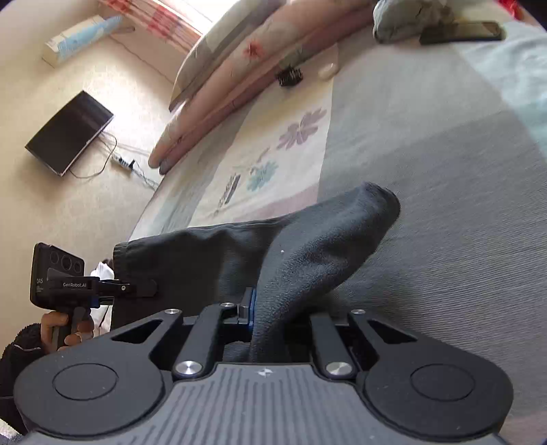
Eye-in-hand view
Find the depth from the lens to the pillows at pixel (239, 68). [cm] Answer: Roughly 75.1cm from the viewpoint.
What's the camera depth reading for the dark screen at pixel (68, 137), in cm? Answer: The depth is 139.6cm.
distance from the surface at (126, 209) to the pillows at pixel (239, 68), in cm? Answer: ~147.9cm
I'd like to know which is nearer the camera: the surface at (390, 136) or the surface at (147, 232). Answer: The surface at (390, 136), by the look of it.
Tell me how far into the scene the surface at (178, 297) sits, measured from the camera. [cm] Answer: It's roughly 24.1cm from the lens.
